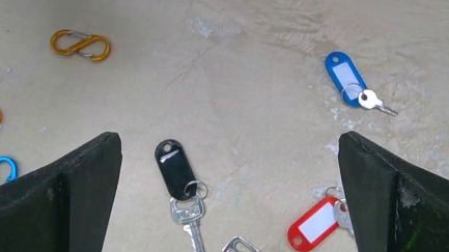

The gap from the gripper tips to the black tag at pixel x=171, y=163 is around 6.7 inches.
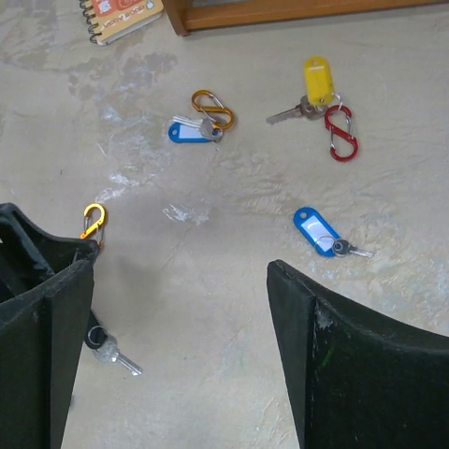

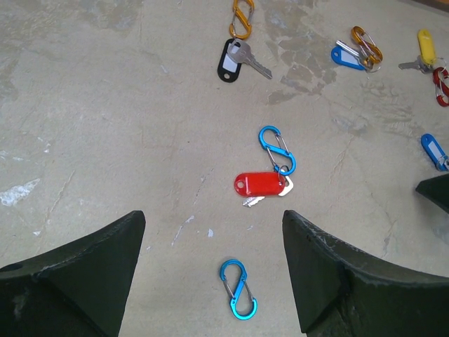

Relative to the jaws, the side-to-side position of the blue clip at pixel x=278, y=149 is 2.3 inches right.
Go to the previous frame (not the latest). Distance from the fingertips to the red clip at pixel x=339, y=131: 9.4 inches.
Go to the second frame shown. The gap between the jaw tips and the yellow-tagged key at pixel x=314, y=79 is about 10.5 inches.
